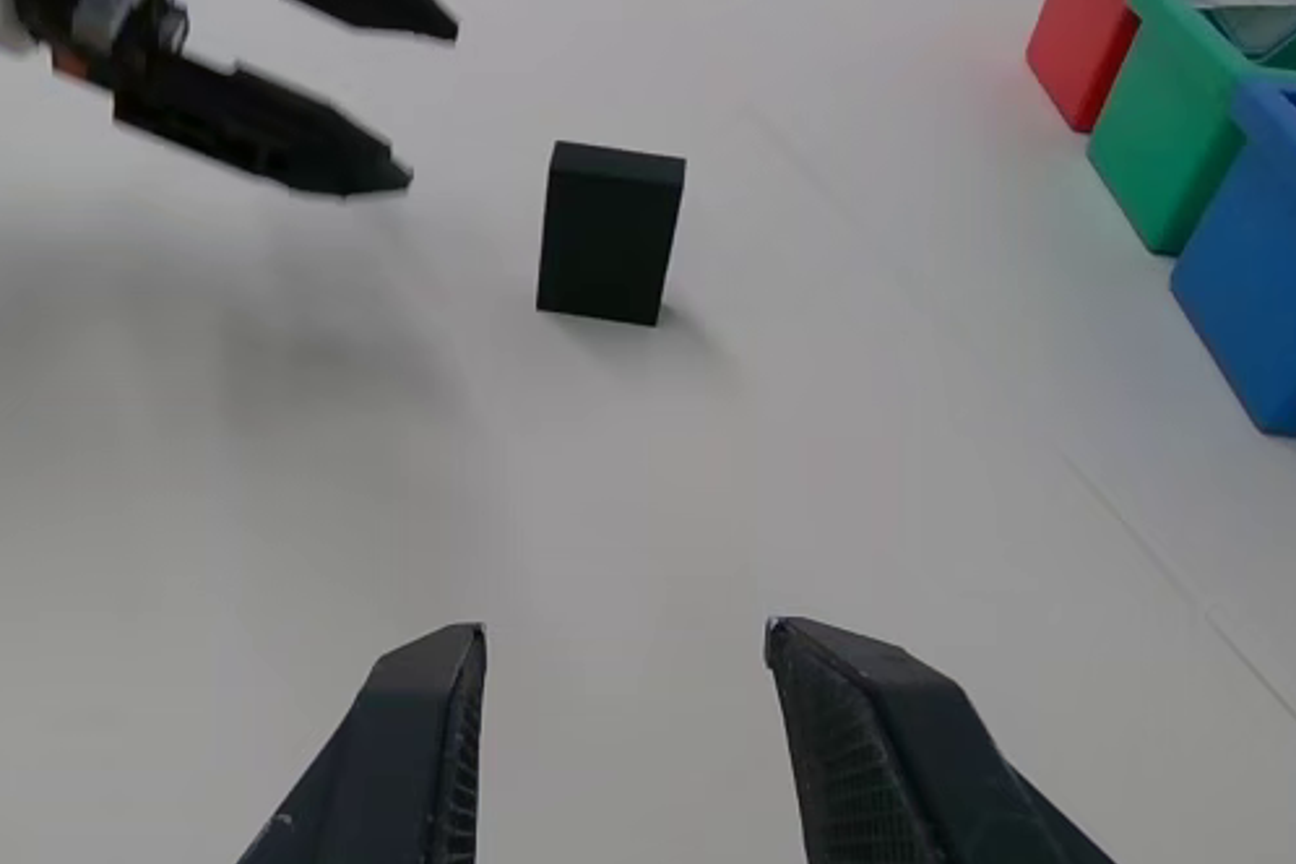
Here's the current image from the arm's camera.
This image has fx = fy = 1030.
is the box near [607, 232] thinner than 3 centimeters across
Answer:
No
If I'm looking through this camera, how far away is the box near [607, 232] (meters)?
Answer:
0.338 meters
